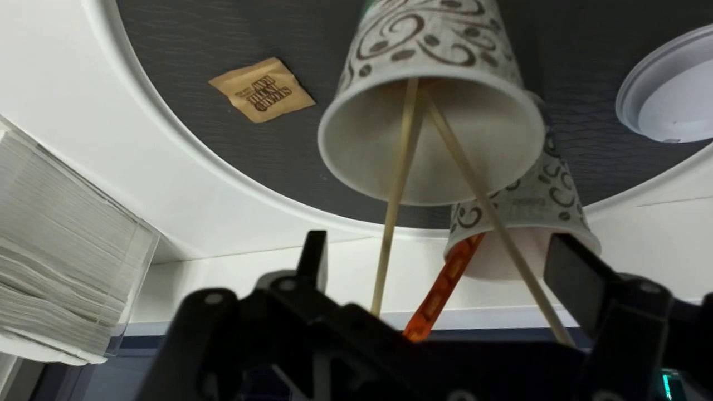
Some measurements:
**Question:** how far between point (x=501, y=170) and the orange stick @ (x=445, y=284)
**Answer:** ~10.1 cm

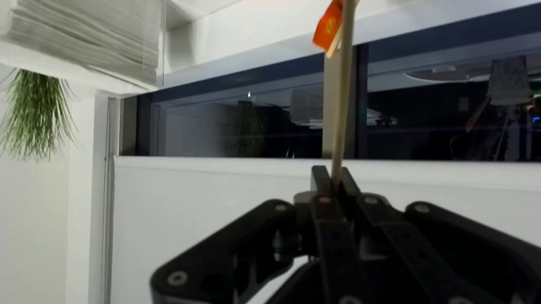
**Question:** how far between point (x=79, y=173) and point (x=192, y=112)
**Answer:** ~51.6 cm

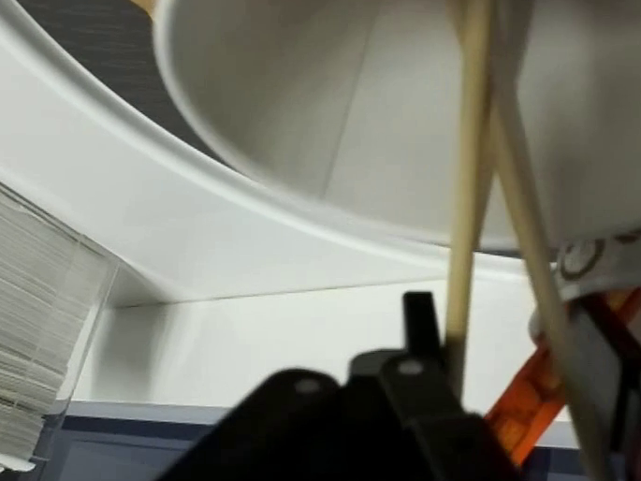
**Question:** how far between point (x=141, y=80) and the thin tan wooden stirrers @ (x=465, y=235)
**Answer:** ~22.2 cm

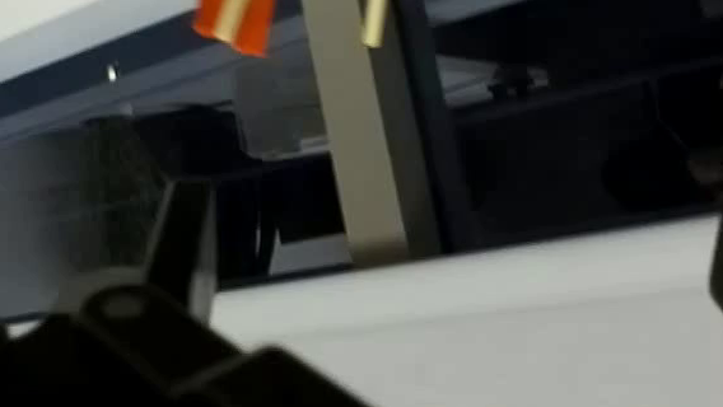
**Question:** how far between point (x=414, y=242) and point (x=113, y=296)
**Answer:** ~52.5 cm

